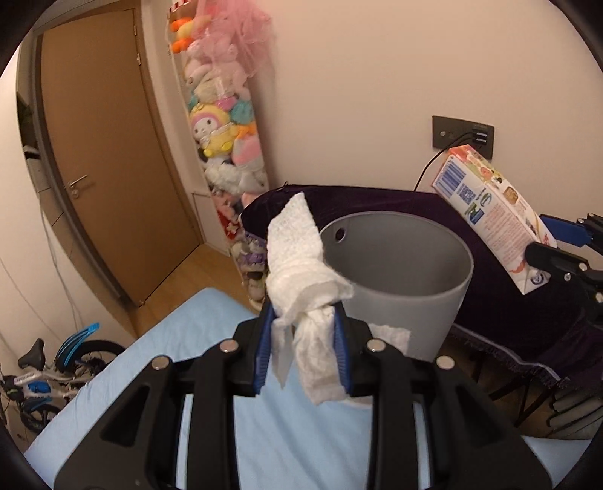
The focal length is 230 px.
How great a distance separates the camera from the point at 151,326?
3.848 ft

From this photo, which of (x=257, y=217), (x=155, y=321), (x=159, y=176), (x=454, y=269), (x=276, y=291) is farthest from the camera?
(x=159, y=176)

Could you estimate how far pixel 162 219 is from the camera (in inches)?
58.01

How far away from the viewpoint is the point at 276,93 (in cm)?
70.2

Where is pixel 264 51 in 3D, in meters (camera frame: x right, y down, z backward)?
(-0.133, -0.664, -0.578)

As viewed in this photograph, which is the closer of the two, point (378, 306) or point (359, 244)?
point (378, 306)

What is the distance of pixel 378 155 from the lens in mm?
619

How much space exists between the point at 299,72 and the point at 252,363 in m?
0.799

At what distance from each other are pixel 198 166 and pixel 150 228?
1.834 ft

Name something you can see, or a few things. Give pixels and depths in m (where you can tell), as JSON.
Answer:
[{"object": "bicycle", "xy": [42, 377]}, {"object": "light blue sheet", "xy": [196, 339], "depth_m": 0.513}, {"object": "grey bin", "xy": [411, 302], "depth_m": 0.199}, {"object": "milk carton", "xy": [490, 215], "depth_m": 0.123}, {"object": "brown door", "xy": [106, 151]}, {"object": "crumpled white paper towel", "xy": [298, 256], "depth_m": 0.116}]

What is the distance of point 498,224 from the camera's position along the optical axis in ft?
0.393

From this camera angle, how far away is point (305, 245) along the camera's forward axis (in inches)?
4.64

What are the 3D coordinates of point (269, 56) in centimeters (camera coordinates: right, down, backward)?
(-12.0, -66.8, -61.2)

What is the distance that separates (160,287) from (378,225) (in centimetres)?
164.6

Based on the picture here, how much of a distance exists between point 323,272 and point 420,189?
606 millimetres

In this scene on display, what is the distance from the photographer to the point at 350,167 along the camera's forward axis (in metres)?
0.701

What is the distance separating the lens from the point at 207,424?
43 millimetres

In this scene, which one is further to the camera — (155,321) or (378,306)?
(155,321)
